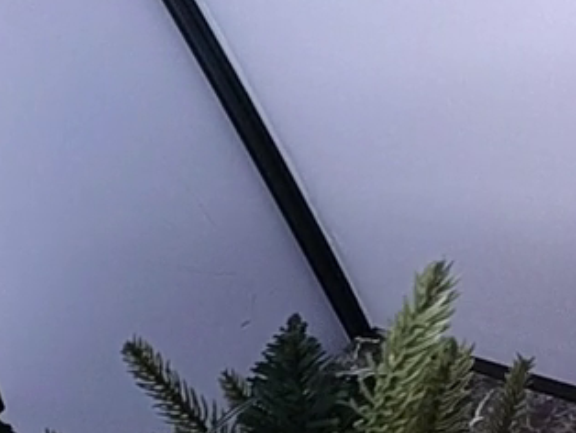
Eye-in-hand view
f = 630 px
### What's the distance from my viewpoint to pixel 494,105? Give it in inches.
21.5 in.

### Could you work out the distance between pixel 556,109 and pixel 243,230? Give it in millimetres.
509 mm.

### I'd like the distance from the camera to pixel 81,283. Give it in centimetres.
77.1 cm.

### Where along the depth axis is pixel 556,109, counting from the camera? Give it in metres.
0.494 m.

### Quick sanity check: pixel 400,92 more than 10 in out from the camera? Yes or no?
Yes.

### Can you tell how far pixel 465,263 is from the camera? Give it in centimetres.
71.2 cm.

